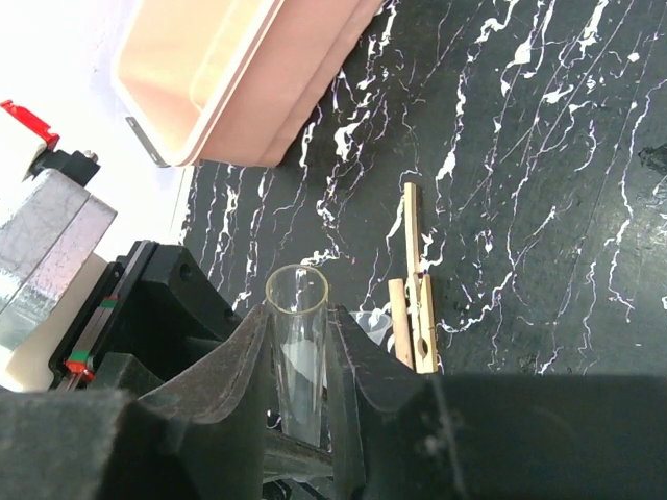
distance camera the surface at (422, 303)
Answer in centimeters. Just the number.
41.7
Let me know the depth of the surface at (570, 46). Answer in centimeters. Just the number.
37.2
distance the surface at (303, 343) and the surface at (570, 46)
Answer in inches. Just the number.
14.2
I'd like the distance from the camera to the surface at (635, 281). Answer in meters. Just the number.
0.336
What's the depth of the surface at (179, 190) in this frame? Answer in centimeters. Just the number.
67.5
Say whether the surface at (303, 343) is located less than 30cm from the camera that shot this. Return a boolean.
True
